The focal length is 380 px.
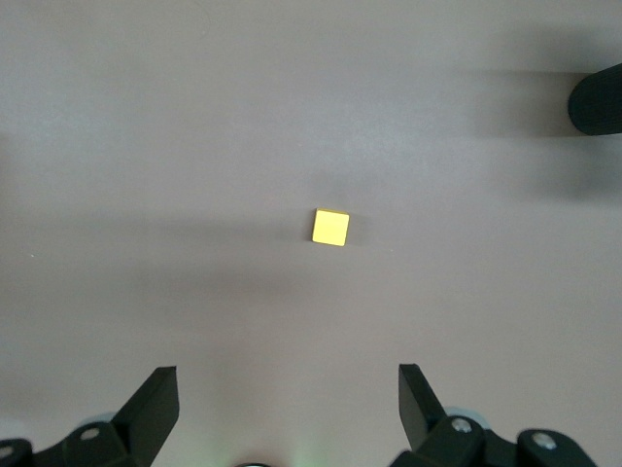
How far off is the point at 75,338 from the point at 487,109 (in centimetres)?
80.0

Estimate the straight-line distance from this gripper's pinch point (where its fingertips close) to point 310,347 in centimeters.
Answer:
51.7

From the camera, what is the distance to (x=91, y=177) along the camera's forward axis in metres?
0.615

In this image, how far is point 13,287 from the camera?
648 millimetres

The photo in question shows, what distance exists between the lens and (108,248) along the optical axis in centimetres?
63.6

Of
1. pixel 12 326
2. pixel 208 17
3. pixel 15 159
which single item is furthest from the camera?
pixel 12 326

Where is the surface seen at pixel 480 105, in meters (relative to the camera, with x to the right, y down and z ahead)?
(0.264, -0.204, 0.589)

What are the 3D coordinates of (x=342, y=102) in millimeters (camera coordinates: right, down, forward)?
(46, -208, 591)

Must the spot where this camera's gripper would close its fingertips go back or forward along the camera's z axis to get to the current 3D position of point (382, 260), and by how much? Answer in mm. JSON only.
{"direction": "forward", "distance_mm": 470}

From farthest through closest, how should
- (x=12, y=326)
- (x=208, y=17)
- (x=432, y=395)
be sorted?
(x=12, y=326), (x=208, y=17), (x=432, y=395)

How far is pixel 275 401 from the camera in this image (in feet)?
2.232

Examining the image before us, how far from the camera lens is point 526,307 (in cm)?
64.4

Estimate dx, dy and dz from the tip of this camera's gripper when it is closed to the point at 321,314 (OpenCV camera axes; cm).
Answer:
(2.4, 7.8, 48.7)

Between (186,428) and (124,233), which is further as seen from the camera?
(186,428)

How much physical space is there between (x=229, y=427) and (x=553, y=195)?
2.282ft

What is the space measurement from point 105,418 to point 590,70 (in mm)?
1014

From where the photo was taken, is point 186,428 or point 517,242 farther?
point 186,428

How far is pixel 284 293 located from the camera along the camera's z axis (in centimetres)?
64.5

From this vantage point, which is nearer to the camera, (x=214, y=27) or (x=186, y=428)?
(x=214, y=27)

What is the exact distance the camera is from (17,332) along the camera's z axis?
662mm

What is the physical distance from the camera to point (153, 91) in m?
0.592

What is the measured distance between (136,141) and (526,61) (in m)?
0.628

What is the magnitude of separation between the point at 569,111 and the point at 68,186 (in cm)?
81.9

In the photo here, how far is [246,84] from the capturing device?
0.588 metres

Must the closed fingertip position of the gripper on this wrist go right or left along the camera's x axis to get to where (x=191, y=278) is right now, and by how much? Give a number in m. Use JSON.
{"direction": "left", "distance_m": 0.197}

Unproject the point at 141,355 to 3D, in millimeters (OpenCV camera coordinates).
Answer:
(-307, 215, 668)

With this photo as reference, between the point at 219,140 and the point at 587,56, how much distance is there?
588mm
